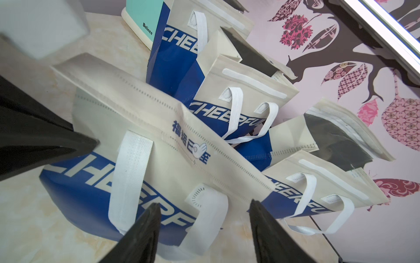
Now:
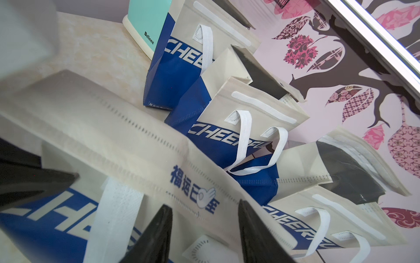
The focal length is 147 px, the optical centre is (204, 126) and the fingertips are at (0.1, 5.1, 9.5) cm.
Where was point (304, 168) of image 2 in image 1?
[294, 139]
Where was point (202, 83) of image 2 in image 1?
[197, 65]
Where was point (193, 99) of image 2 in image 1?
[190, 82]
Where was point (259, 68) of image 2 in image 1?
[247, 47]
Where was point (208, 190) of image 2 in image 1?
[200, 145]
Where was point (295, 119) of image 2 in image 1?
[285, 94]
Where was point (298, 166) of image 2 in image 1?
[289, 138]
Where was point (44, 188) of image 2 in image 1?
[76, 147]
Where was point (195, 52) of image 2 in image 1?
[191, 38]
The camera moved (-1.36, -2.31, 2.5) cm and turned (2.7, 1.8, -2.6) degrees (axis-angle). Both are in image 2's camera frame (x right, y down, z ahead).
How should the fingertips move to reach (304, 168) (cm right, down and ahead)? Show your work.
In image 1: (294, 139)
Lens distortion: small, but non-square pixels can throw off triangulation
Depth by eye ≈ 24.5 cm
Right of the camera ≈ 16.7 cm
Down from the camera ≈ 6.5 cm
From the fingertips = (right, down, depth) − fingertips = (16.7, 6.5, 24.5) − (0.1, 5.1, 9.5) = (16.6, 1.4, 15.0) cm
Would the fingertips close on that exact spot? no
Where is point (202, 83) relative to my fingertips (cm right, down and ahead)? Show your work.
In image 1: (197, 65)
Lens distortion: small, but non-square pixels can throw off triangulation
Depth by eye ≈ 25.2 cm
Right of the camera ≈ -0.4 cm
Down from the camera ≈ -6.9 cm
From the fingertips = (right, down, depth) − fingertips = (-0.4, -6.9, 25.2) − (0.1, 5.1, 9.5) = (-0.5, -12.0, 15.7) cm
Would the fingertips close on that exact spot? no
